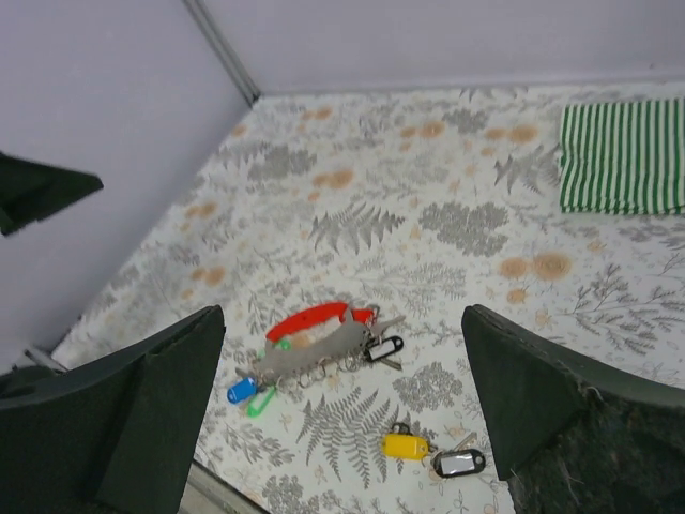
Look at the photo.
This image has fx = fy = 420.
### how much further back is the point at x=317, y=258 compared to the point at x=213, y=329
48.6 centimetres

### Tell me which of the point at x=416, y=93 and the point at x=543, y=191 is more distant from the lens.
the point at x=416, y=93

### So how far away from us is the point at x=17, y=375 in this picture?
49.9 centimetres

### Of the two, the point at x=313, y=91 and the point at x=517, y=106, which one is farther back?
the point at x=313, y=91

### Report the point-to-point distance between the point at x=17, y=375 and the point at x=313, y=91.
74.2 centimetres

